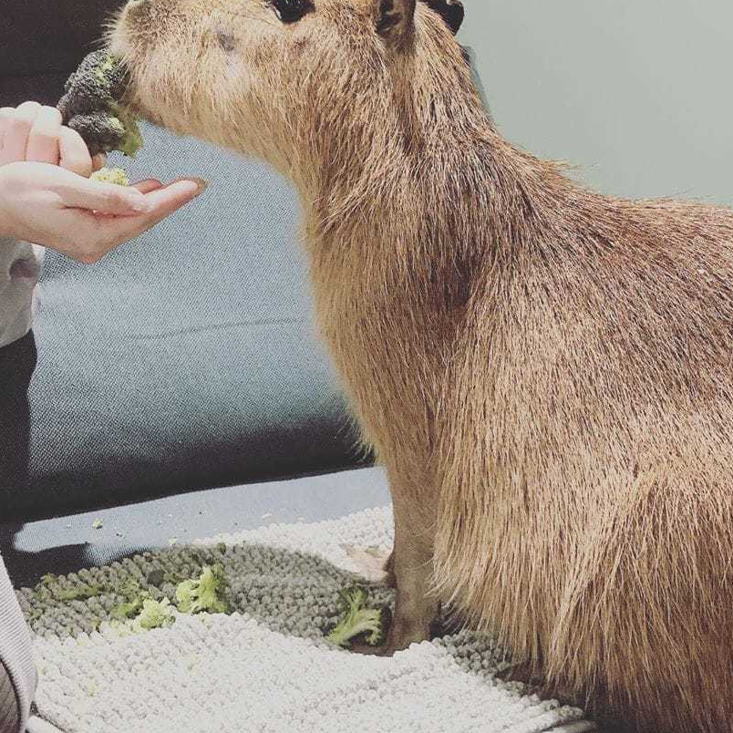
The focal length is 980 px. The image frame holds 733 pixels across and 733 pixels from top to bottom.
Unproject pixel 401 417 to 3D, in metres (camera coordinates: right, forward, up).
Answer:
(0.04, 1.09, -0.06)

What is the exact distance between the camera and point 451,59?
1090 mm

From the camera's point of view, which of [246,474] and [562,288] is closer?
[562,288]

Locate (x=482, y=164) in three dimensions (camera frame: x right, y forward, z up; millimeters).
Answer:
(127, 1059, 222)

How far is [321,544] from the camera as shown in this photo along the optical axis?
1388 millimetres

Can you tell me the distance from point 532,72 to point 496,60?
0.31 feet

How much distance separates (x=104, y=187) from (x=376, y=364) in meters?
0.34

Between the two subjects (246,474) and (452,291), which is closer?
(452,291)

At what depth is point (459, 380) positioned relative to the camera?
1055 mm

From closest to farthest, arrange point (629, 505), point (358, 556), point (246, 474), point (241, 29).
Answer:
point (629, 505) → point (241, 29) → point (358, 556) → point (246, 474)

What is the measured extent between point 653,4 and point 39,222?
1.64 metres

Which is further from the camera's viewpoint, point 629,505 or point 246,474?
point 246,474

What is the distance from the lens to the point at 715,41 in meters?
2.14

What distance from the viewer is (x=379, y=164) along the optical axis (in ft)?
3.46

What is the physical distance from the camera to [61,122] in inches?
45.0

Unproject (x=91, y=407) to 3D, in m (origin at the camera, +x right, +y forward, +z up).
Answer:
(-0.42, 1.51, -0.06)

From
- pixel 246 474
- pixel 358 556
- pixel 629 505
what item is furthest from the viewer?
pixel 246 474

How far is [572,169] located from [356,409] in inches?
15.9

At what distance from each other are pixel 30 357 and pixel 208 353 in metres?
0.29

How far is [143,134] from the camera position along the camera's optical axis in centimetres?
168

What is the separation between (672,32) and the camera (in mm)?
2168

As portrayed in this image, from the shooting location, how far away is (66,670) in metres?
1.04

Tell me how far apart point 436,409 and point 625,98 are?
4.71 feet
